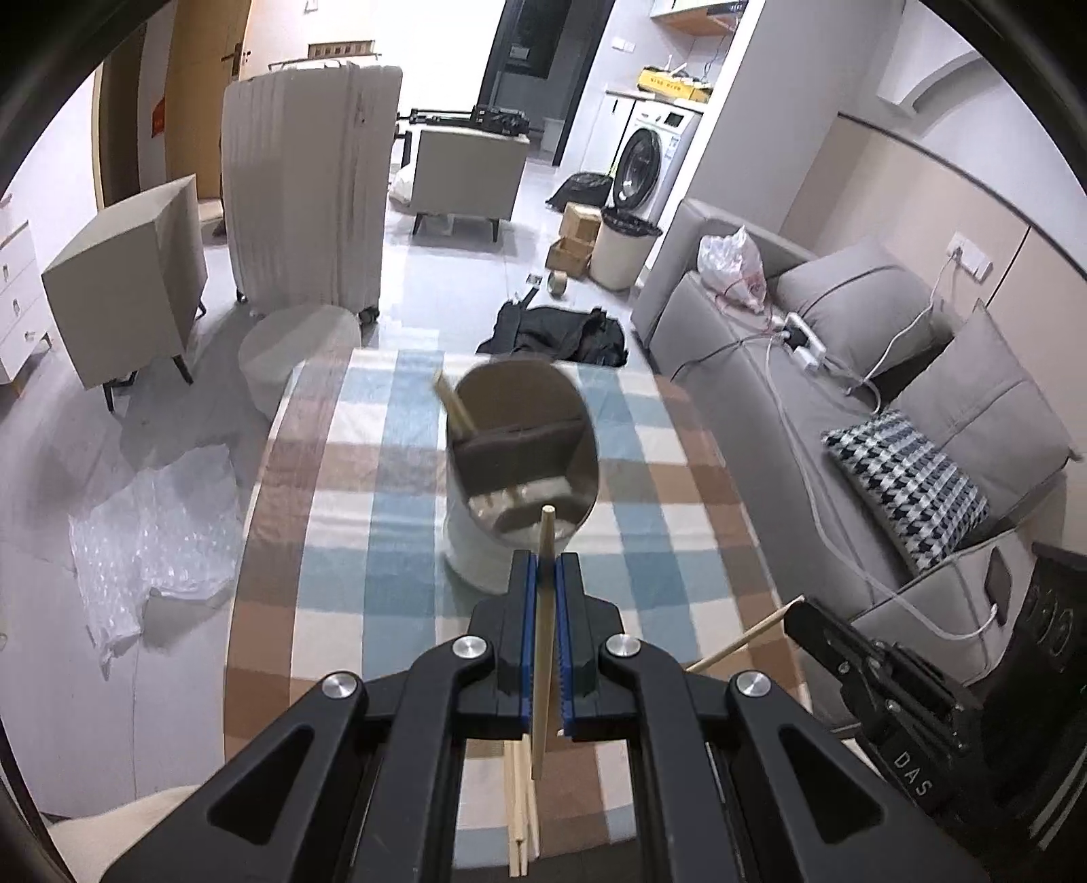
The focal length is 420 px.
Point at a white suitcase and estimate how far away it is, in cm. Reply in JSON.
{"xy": [299, 222], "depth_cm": 66.5}
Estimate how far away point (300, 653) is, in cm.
27.9
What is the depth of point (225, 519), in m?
0.625
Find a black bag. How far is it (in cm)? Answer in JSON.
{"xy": [568, 335], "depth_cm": 109.5}
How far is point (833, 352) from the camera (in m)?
0.847
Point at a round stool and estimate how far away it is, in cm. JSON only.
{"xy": [289, 335], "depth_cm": 72.5}
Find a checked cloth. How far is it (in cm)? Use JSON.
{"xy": [345, 581], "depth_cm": 33.1}
